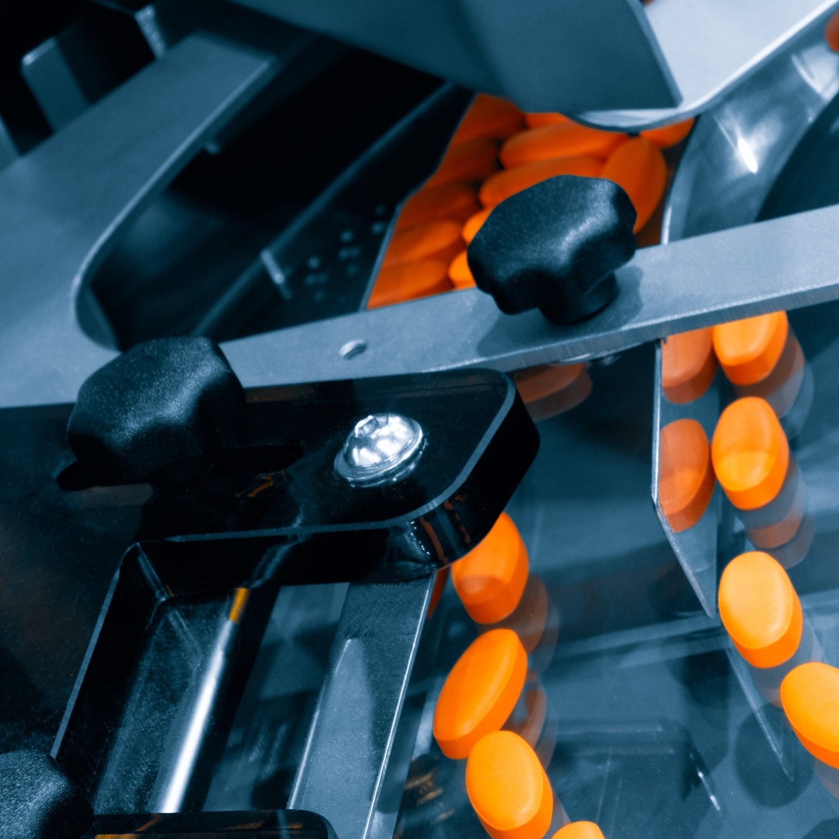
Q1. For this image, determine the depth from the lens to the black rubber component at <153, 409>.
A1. 390 millimeters

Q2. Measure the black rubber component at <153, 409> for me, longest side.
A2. 29 millimeters

